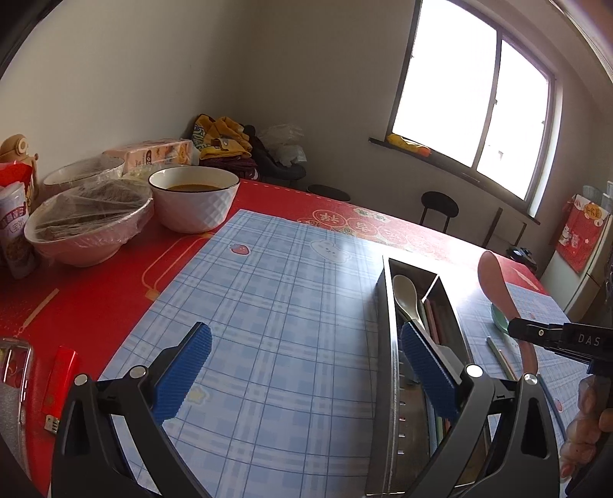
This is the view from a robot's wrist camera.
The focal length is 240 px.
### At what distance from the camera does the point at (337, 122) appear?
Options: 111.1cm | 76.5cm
111.1cm

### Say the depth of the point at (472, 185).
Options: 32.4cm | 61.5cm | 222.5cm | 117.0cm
117.0cm

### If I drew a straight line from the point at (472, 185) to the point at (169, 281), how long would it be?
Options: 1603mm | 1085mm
1603mm

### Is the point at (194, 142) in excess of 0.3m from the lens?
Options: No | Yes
Yes

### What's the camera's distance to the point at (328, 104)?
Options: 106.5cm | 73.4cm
106.5cm

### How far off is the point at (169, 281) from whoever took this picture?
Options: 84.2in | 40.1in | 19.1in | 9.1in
9.1in

